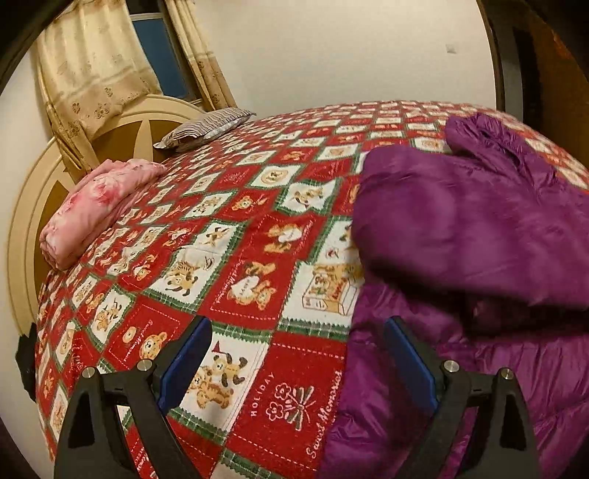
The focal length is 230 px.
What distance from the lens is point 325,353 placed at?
5.51 inches

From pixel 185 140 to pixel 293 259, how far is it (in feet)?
3.876

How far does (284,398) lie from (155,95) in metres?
1.649

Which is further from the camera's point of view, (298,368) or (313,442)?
(298,368)

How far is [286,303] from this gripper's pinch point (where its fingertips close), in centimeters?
5.2

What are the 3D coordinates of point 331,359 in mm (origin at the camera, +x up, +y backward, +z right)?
(-69, -135, 23)

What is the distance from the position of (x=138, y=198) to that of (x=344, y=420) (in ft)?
2.778

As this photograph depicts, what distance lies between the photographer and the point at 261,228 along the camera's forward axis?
272mm

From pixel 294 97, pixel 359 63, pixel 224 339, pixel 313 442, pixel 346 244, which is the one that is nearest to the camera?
pixel 313 442

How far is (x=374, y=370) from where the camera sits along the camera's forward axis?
0.357 feet

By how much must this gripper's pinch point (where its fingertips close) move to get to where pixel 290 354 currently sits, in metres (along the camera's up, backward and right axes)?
(-0.035, -0.016, -0.004)

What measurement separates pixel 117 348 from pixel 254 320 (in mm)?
161

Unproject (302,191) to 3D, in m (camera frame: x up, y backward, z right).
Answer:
(0.091, -0.323, 0.009)

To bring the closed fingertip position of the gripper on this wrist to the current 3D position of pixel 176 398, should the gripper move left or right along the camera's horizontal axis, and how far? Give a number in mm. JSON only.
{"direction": "left", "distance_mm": 44}

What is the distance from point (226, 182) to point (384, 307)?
1.316 ft

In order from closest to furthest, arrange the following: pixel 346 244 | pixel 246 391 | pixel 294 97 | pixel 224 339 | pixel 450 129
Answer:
pixel 246 391 → pixel 224 339 → pixel 346 244 → pixel 450 129 → pixel 294 97

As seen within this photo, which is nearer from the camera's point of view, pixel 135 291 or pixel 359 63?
pixel 135 291

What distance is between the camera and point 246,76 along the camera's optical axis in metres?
1.632

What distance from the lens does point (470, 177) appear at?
0.663 ft

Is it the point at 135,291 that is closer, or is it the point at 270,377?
the point at 270,377

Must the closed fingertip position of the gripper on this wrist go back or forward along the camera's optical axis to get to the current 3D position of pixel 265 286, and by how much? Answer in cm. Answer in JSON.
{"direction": "forward", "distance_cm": 7.2}

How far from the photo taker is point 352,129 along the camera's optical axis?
1.713 feet

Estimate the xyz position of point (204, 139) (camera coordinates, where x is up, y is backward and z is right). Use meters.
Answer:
(0.596, -1.005, -0.481)

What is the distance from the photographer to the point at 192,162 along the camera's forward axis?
2.411ft

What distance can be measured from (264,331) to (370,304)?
0.082 meters

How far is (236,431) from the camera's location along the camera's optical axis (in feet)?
0.355

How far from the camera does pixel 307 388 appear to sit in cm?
12.4
